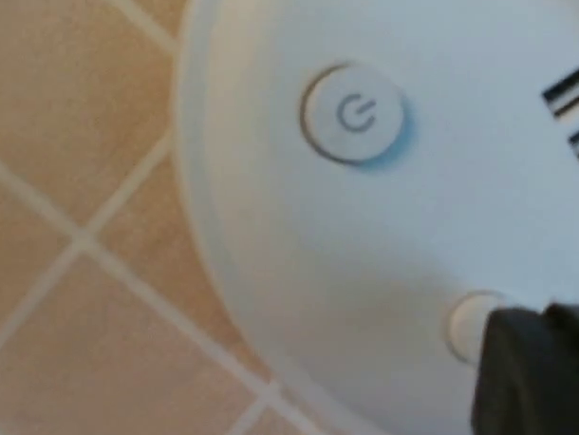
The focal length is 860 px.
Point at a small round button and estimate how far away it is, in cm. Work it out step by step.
Location: (354, 113)
Opposite edges: (316, 82), (389, 148)
Size in the image = sqrt((389 - 316)^2 + (148 - 82)^2) = 98 px
Actual size: about 1.6 cm
Depth = focal length * actual size / size in the image = 860 * 1.6 / 98 = 14.0 cm
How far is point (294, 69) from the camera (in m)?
0.14
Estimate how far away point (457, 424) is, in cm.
14.4
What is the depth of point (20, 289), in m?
0.17
